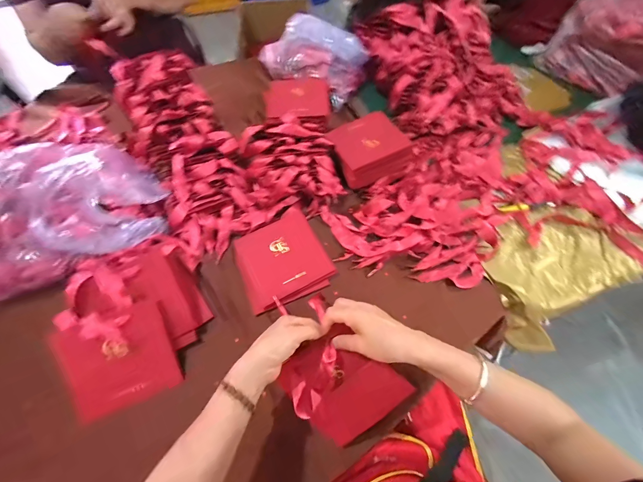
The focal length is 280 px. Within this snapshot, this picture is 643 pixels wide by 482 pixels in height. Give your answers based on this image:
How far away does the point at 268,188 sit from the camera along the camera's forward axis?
1.801 feet

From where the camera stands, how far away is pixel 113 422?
0.41 m

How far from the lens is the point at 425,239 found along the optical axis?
51.7 centimetres

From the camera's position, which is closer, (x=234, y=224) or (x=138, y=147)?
(x=234, y=224)

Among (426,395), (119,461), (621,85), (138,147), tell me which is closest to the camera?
(119,461)

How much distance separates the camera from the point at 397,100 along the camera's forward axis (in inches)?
26.41

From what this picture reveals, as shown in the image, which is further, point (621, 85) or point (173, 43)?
point (173, 43)

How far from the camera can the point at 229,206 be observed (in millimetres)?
538

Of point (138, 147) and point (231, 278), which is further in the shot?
point (138, 147)

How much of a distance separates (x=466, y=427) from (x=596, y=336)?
82.6cm

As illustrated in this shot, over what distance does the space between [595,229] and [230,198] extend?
28.09 inches

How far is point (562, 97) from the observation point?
783 mm

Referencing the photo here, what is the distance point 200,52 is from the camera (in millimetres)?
1164

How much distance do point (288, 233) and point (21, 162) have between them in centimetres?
47.5

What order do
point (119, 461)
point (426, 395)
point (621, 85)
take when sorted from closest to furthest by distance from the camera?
point (119, 461)
point (426, 395)
point (621, 85)

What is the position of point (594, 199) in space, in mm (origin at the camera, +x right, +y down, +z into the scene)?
(540, -83, 549)

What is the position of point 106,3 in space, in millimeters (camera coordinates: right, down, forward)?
(-500, -553, 645)

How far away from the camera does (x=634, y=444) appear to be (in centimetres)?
89.5

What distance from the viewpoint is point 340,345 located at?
0.37m

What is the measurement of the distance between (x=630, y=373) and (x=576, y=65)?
98.0 cm

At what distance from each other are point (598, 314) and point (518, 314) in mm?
809

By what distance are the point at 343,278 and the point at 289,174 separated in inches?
9.08

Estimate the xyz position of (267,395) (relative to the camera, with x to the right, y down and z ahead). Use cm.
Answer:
(-8.2, 23.3, 41.7)
